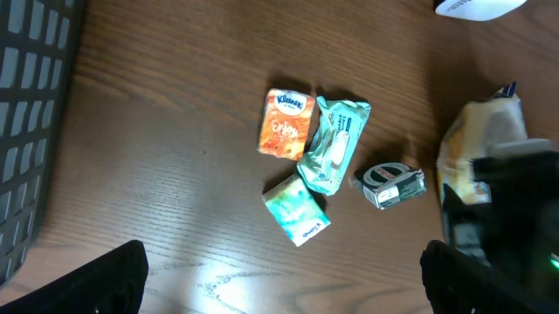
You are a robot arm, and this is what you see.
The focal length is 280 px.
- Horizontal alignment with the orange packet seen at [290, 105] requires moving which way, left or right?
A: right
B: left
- A
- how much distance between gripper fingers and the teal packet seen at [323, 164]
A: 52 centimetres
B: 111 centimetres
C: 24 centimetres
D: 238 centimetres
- C
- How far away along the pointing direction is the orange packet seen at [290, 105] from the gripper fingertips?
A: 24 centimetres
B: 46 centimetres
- A
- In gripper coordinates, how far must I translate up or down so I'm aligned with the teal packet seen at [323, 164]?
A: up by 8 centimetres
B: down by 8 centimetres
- B
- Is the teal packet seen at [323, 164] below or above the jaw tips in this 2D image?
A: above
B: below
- A
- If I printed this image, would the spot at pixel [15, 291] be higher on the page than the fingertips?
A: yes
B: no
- B
